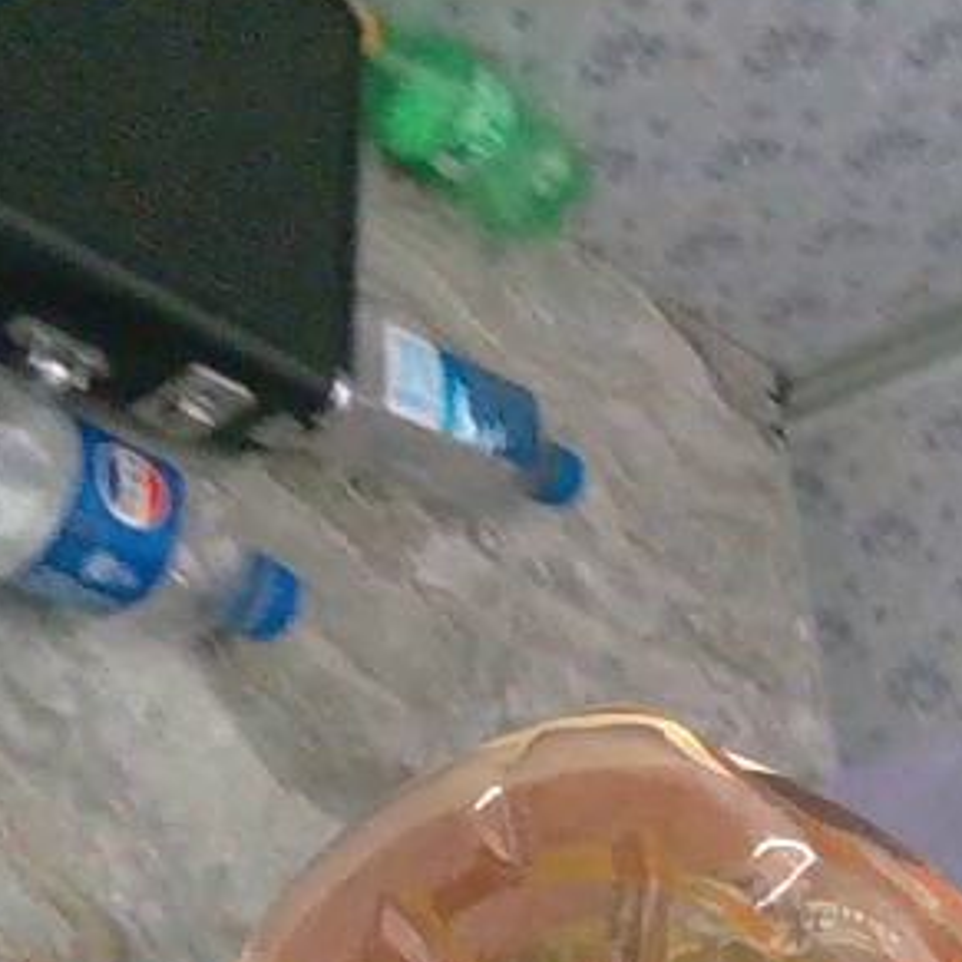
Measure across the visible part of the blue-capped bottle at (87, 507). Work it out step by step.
Real size ≈ 5.4 cm
Edges: (42, 597), (121, 440)
Size in the image = √((121 − 42)² + (597 − 440)²) = 176 px
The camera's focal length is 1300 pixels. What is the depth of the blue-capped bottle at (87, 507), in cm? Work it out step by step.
Depth = focal length × real size / size in the image = 1300 × 5.4 / 176 = 39.9 cm
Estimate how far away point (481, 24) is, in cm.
63.4
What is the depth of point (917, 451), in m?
0.953
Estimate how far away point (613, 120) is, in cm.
71.0
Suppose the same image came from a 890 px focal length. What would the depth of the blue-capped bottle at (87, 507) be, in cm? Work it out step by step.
Depth = focal length × real size / size in the image = 890 × 5.4 / 176 = 27.3 cm
